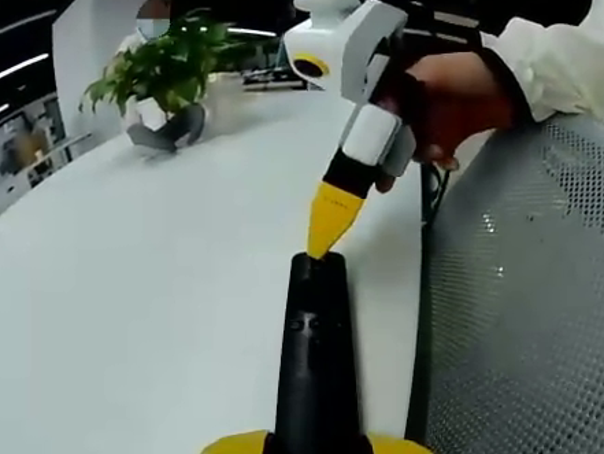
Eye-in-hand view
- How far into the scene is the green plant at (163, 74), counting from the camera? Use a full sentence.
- The green plant at (163, 74) is at a depth of 52.6 centimetres.
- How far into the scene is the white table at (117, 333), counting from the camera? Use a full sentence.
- The white table at (117, 333) is at a depth of 16.7 centimetres.
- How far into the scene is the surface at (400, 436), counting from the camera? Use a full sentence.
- The surface at (400, 436) is at a depth of 10.2 centimetres.
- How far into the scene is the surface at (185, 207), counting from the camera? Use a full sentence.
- The surface at (185, 207) is at a depth of 31.8 centimetres.
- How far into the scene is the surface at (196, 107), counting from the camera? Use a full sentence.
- The surface at (196, 107) is at a depth of 57.1 centimetres.
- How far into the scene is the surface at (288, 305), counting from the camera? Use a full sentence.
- The surface at (288, 305) is at a depth of 15.6 centimetres.
